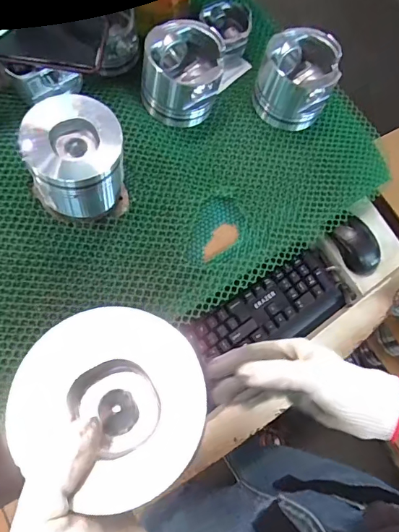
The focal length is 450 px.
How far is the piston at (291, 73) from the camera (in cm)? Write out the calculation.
Endpoints: (297, 27), (297, 131)
True size ≈ 15.5 cm
Size in pixels = 131 - 27 = 104 px
Depth = focal length · true size / size in pixels = 450 · 15.5 / 104 = 67.1 cm
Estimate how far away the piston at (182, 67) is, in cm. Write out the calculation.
Endpoints: (182, 19), (182, 128)
True size ≈ 15.6 cm
Size in pixels = 128 - 19 = 109 px
Depth = focal length · true size / size in pixels = 450 · 15.6 / 109 = 64.4 cm
